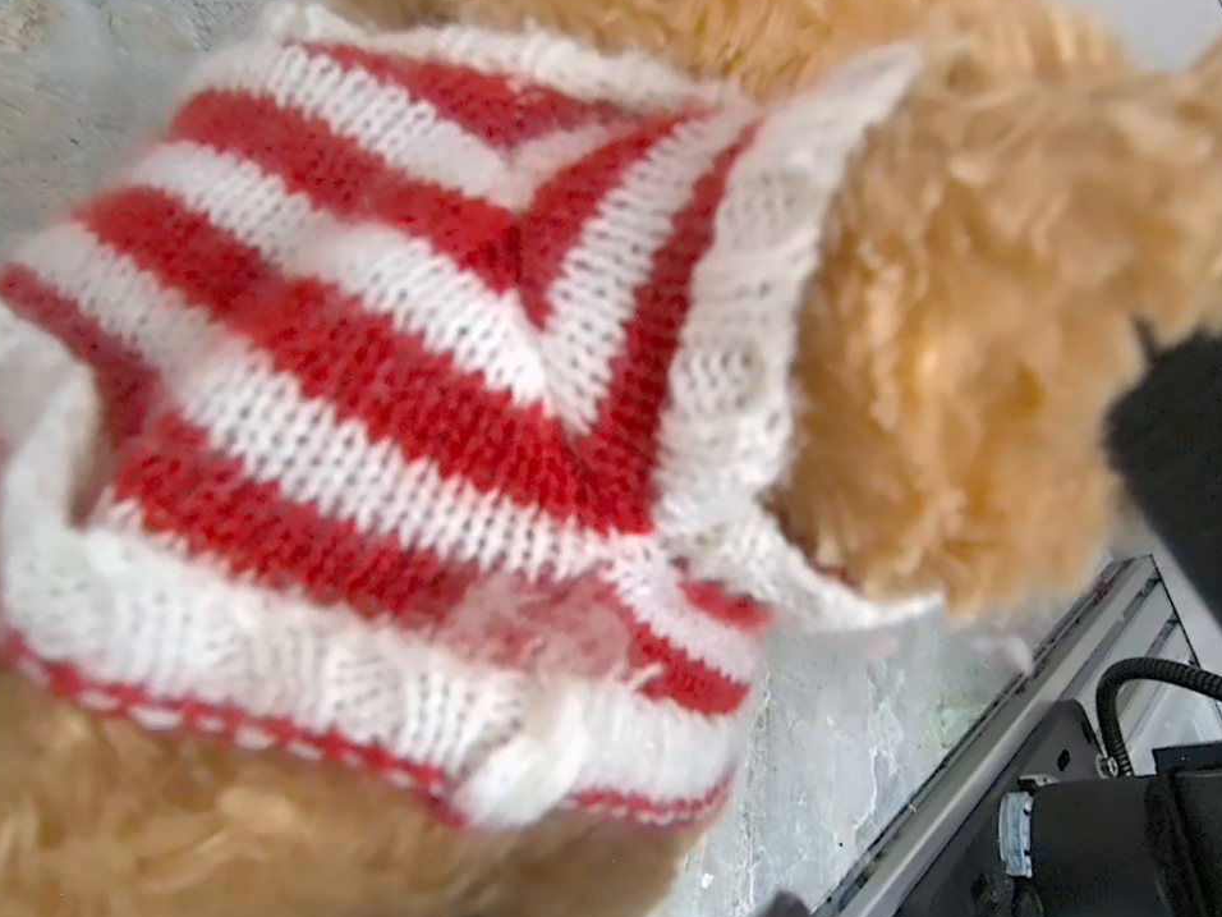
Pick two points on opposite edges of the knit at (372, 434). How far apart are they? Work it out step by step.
Actual span ≈ 7.3 cm
Edge pixels: (349, 764), (400, 33)
Apparent span = √((400 - 349)² + (764 - 33)²) = 733 px
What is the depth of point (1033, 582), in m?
0.075
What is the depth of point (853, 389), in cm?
6.5
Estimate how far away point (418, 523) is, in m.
0.078
